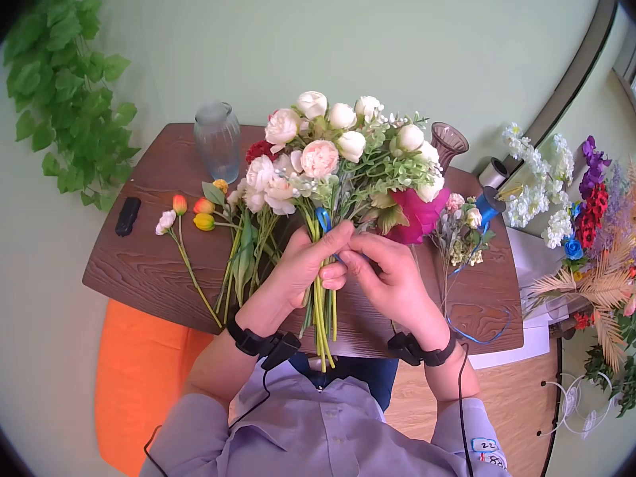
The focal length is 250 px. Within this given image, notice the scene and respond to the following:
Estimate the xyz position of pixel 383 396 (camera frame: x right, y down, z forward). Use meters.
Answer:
(0.167, 0.411, 0.520)

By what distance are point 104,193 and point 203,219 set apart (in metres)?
0.458

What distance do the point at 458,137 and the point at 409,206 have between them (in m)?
0.329

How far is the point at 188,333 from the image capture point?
2.357 feet

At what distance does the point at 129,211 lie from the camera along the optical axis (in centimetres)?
47.5

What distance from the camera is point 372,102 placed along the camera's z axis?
19.4cm

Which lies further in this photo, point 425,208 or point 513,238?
point 513,238

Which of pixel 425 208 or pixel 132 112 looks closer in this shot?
pixel 425 208

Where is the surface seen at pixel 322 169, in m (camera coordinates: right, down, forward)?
(0.003, -0.061, 0.211)

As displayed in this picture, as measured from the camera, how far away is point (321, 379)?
0.501 meters

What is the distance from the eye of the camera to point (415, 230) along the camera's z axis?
0.304m

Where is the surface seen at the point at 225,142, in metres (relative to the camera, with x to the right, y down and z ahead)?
(-0.185, -0.190, 0.436)

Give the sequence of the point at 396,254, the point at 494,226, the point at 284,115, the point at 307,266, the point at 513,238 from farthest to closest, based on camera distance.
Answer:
1. the point at 513,238
2. the point at 494,226
3. the point at 307,266
4. the point at 396,254
5. the point at 284,115

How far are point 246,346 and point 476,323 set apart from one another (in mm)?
510

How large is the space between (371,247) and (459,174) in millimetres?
707

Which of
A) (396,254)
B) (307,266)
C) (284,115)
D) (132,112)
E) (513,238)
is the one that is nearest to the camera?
(284,115)

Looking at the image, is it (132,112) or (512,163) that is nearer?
(132,112)

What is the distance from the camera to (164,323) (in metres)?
0.673

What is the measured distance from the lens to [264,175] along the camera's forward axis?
0.228 metres

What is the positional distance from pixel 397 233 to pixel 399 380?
1.089 metres

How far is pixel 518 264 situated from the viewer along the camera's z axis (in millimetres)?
779

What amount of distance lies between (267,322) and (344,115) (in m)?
0.262

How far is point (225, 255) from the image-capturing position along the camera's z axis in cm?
47.2
